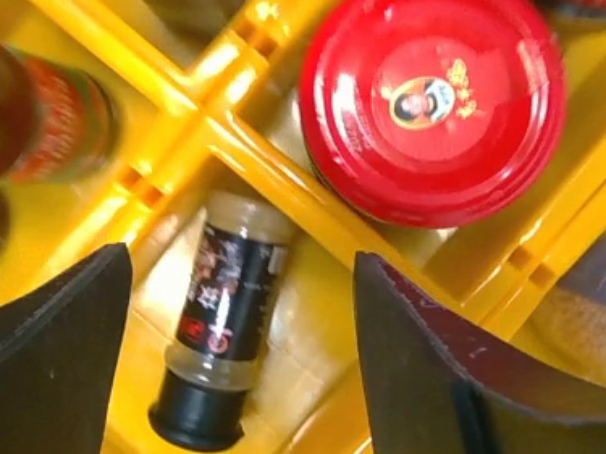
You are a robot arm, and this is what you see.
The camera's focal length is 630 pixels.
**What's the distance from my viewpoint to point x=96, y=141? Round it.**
26 centimeters

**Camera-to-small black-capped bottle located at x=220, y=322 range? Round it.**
25 centimeters

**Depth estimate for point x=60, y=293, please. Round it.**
11 centimeters

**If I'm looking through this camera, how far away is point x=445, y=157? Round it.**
16 centimeters

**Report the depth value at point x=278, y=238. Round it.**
25 centimeters

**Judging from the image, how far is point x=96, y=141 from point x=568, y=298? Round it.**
20 centimeters

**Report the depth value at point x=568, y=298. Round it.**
24 centimeters

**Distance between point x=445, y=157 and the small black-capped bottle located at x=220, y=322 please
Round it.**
13 centimeters

